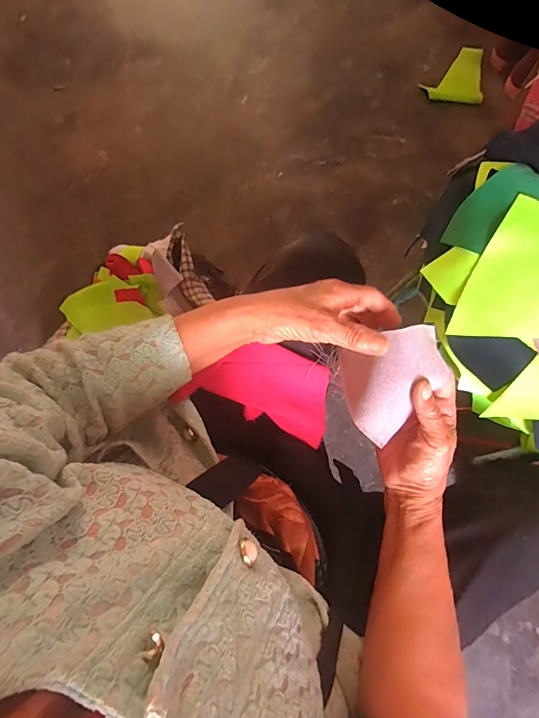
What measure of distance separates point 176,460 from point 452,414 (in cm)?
25.7

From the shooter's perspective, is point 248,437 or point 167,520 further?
point 248,437

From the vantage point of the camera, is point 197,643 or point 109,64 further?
point 109,64

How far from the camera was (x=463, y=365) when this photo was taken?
17.37 inches

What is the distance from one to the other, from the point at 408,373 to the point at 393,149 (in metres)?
0.788

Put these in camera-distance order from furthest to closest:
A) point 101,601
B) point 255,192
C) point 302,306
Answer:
1. point 255,192
2. point 302,306
3. point 101,601

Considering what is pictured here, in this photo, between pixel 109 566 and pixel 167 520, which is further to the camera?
pixel 167 520

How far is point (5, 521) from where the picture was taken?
0.626 ft

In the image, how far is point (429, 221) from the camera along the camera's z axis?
470mm

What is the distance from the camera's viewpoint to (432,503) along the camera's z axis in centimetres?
37.1

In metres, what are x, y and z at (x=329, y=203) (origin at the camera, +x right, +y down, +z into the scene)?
(0.139, -0.357, 0.941)

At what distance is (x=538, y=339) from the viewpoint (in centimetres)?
39.2

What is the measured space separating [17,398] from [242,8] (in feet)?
3.868

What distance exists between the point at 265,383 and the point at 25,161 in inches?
36.58

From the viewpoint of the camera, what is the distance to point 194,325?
0.339 metres

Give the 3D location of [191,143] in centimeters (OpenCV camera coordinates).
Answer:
(-18.3, -50.7, 96.1)

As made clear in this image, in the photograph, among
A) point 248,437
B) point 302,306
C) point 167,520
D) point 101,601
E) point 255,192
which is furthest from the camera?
point 255,192

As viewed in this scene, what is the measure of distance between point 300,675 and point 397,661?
0.415 ft

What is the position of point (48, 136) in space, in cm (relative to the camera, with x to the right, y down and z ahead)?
(-52.9, -53.3, 97.8)

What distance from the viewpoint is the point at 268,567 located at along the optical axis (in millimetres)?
270

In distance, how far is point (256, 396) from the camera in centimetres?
43.3

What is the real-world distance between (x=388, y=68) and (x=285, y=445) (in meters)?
0.980

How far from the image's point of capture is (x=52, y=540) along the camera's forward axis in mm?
220
